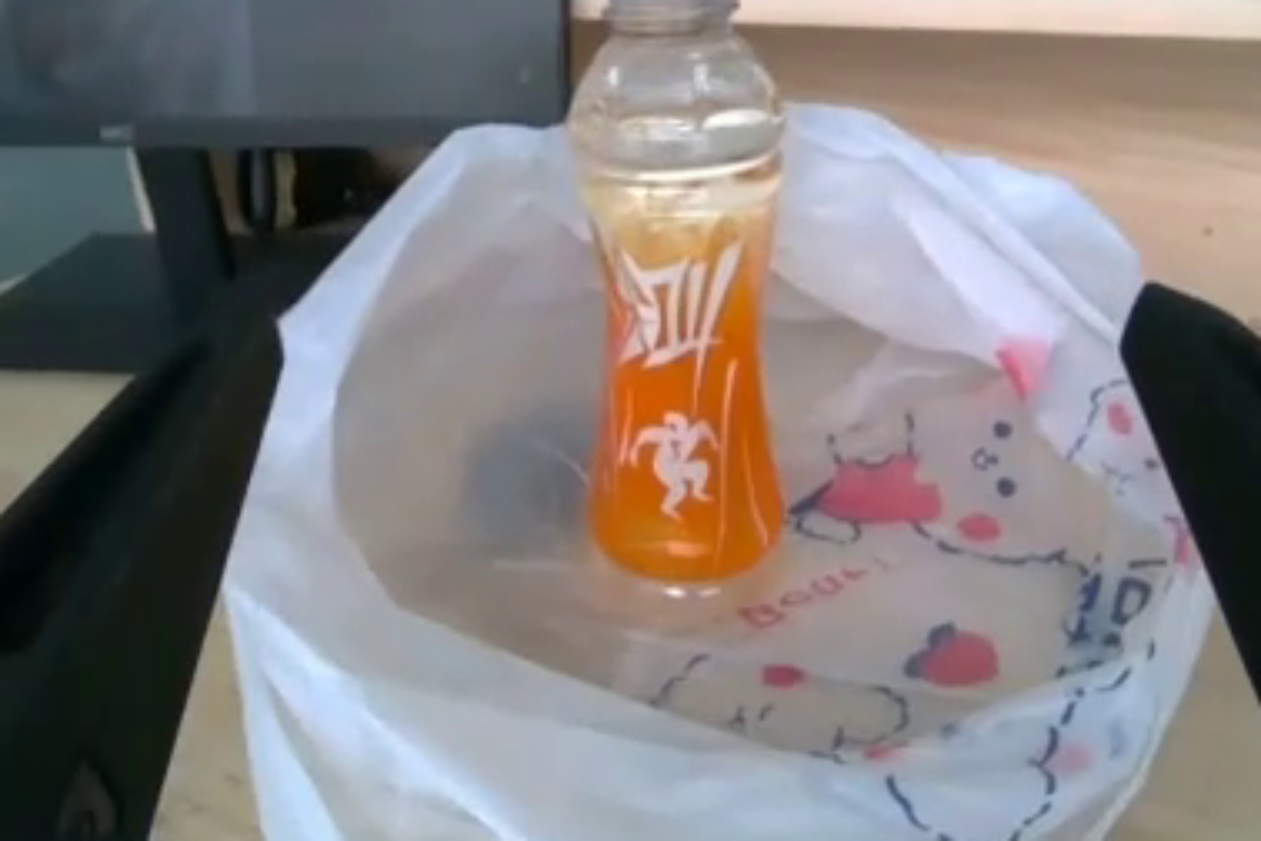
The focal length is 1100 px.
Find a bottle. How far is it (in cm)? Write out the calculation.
Pixel: (675, 118)
Endpoints: (596, 232), (773, 231)
Apparent size = sqrt((773 - 596)^2 + (232 - 231)^2) = 177 px
Physical size ≈ 5.1 cm
Depth = focal length * physical size / apparent size = 1100 * 5.1 / 177 = 31.7 cm
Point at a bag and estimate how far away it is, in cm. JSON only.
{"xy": [475, 769], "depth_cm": 25.5}
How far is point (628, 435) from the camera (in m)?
0.348
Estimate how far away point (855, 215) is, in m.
0.407
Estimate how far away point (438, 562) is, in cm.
37.2
